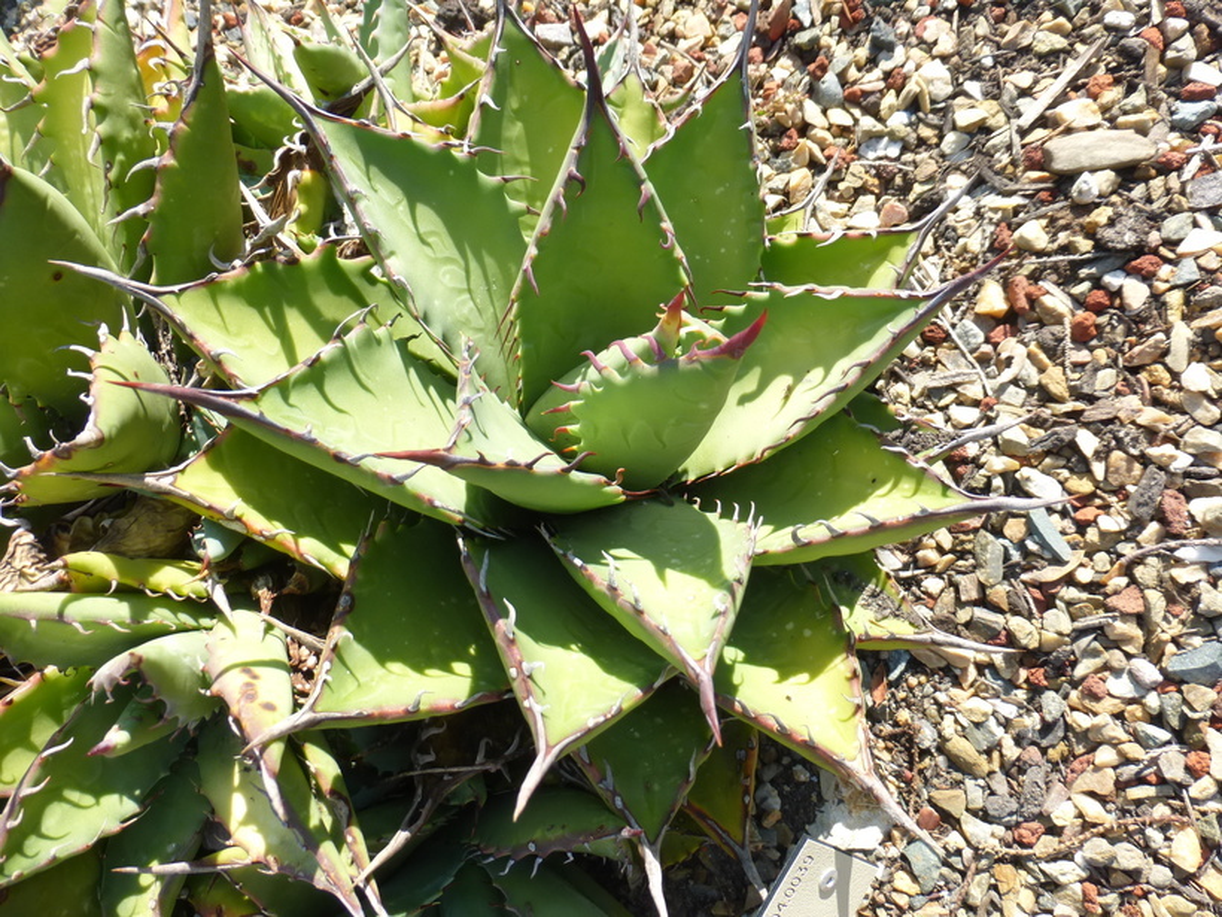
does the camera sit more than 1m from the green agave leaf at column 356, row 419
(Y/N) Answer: N
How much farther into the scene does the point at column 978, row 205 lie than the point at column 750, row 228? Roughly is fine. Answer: 0.14m
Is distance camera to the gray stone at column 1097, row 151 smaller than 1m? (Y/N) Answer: Y
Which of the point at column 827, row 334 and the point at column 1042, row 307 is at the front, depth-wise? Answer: the point at column 827, row 334
